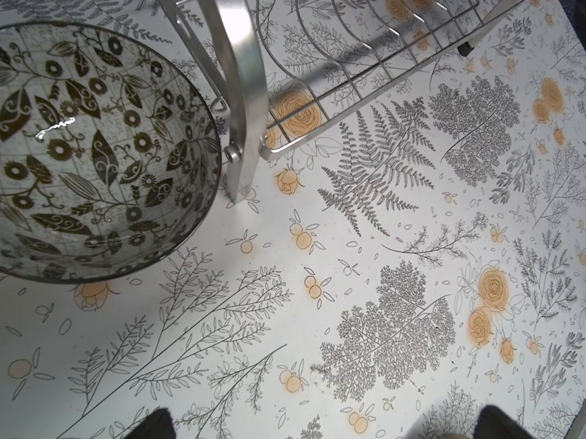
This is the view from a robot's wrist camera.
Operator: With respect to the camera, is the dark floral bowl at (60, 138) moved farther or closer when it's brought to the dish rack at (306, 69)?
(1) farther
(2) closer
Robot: 1
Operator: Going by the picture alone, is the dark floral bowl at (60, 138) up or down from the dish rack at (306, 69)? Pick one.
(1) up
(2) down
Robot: 2
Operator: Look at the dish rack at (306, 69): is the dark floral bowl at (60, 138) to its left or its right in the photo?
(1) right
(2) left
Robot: 2
